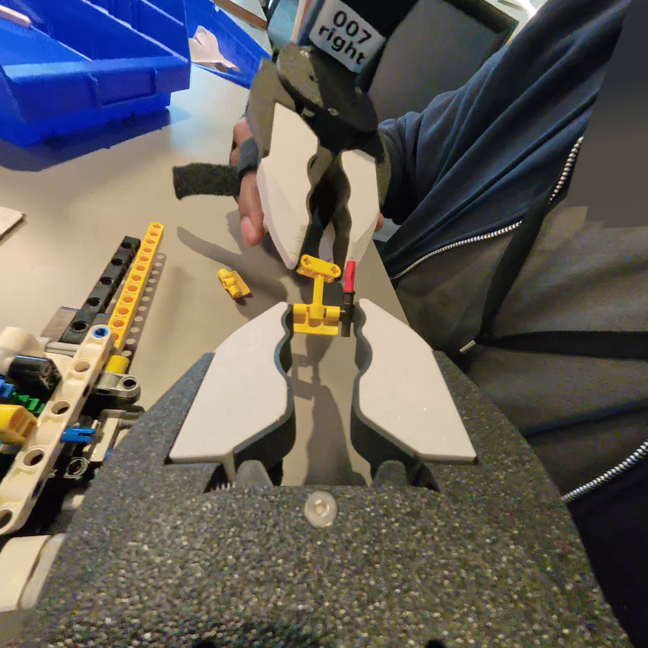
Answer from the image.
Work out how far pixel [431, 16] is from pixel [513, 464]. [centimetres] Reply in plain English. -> Going straight from pixel [431, 16] to pixel [513, 464] covers 80.9 cm.
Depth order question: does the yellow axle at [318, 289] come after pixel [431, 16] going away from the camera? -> no
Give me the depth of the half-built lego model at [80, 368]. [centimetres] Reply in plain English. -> The camera depth at the half-built lego model at [80, 368] is 10.8 cm.
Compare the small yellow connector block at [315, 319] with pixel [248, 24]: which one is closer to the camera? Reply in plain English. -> Between the small yellow connector block at [315, 319] and pixel [248, 24], the one closer to the camera is the small yellow connector block at [315, 319].
